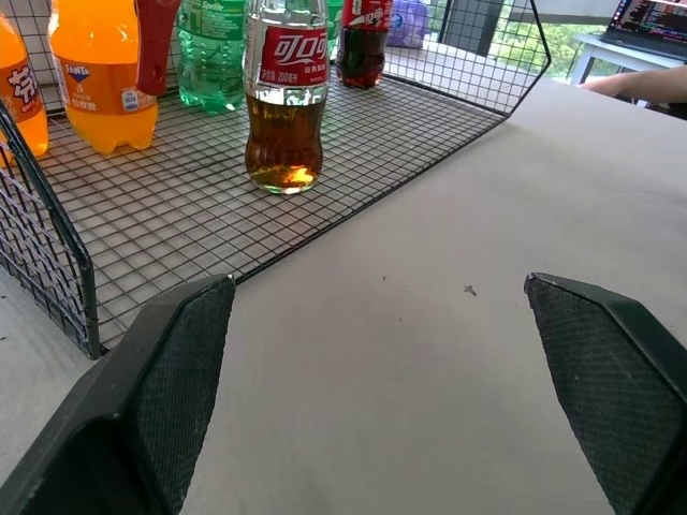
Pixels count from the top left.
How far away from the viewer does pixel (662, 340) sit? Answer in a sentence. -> The estimated depth of pixel (662, 340) from the camera is 6.7cm.
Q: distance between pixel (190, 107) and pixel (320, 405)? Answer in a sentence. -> The segment joining pixel (190, 107) and pixel (320, 405) has a length of 33.9cm.
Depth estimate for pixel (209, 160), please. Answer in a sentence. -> The distance from the camera to pixel (209, 160) is 32.9cm.
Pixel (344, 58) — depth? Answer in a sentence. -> The distance from the camera to pixel (344, 58) is 47.3cm.
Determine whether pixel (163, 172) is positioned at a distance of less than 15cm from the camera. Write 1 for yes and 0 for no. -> 0
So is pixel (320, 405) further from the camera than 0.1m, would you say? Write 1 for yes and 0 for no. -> 1
